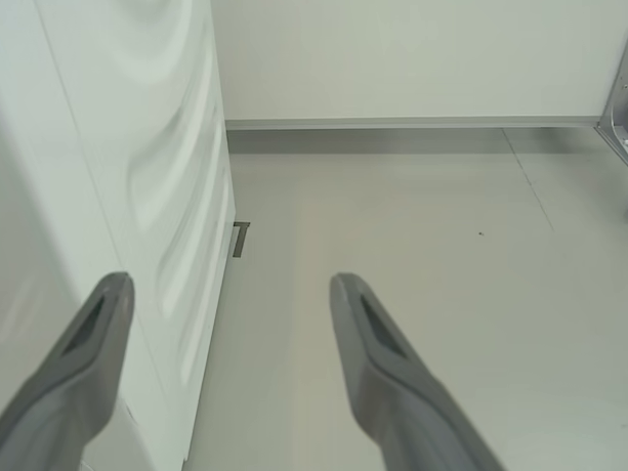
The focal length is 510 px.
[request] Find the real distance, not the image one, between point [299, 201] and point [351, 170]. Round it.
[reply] 0.13 m
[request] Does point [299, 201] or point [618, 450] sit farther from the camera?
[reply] Point [299, 201]
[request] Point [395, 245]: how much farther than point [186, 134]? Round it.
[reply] 0.28 m
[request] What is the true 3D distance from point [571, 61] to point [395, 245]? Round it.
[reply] 0.38 m
